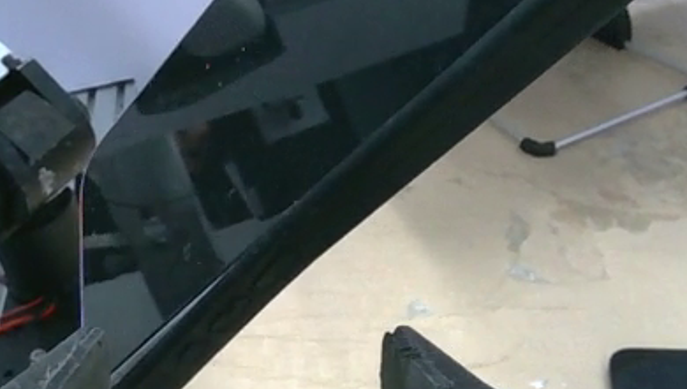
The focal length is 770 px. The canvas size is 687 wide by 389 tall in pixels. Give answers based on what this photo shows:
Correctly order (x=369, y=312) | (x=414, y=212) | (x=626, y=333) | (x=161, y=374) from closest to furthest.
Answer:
1. (x=161, y=374)
2. (x=626, y=333)
3. (x=369, y=312)
4. (x=414, y=212)

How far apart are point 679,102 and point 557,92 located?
8.8 cm

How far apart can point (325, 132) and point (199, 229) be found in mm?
34

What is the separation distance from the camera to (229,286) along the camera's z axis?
0.133 m

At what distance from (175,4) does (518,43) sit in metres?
0.641

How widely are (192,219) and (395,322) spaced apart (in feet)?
1.053

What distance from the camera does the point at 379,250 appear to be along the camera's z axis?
1.668 feet

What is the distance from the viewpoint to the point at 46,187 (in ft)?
1.406

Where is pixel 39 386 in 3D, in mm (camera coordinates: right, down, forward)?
(-43, 27, 102)

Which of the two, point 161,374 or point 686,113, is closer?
point 161,374

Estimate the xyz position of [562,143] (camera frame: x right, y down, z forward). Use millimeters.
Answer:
(155, -35, 577)

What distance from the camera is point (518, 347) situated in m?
0.429

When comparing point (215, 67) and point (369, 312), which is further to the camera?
point (369, 312)

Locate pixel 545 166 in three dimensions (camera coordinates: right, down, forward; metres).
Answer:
(0.139, -0.018, 0.563)

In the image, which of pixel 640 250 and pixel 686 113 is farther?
pixel 686 113

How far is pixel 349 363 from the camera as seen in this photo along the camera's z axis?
0.431 m

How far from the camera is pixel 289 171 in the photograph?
128mm

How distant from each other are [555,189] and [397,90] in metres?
0.445

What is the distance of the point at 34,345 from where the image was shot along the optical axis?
0.452 m

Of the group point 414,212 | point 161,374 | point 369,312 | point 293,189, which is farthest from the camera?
point 414,212

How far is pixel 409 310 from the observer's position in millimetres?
460

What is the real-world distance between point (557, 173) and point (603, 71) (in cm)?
15.1

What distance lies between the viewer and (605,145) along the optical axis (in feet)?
1.881
